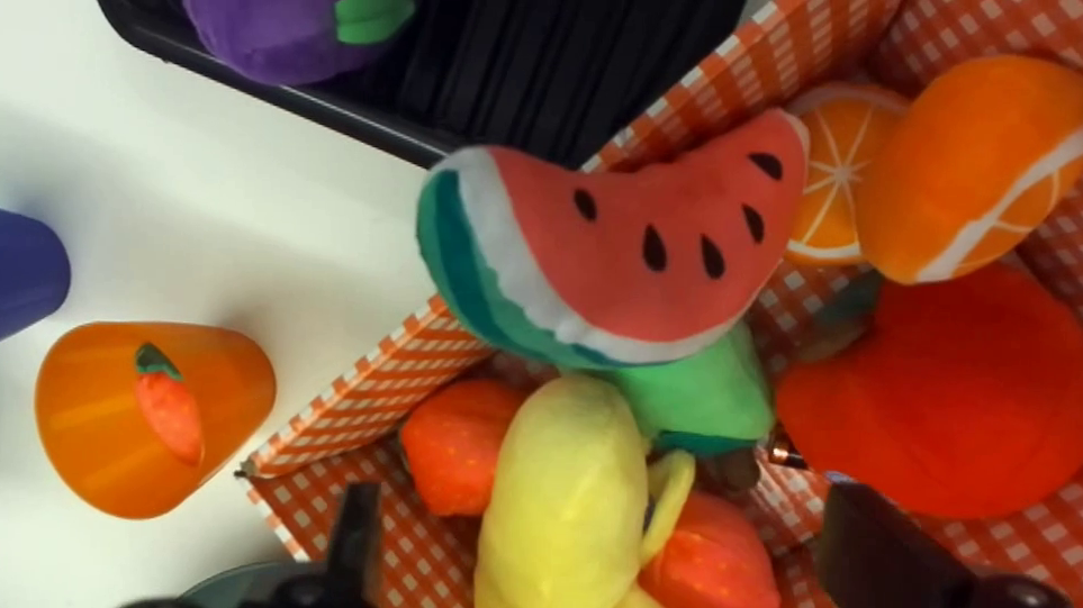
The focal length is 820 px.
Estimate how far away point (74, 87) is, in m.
0.383
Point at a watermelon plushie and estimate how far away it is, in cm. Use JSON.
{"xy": [649, 239], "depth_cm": 18.8}
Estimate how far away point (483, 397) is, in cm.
30.7
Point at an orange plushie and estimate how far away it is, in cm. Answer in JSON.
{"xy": [975, 168], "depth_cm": 20.1}
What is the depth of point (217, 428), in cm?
32.1
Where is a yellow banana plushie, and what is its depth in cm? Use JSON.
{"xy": [565, 509], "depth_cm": 25.4}
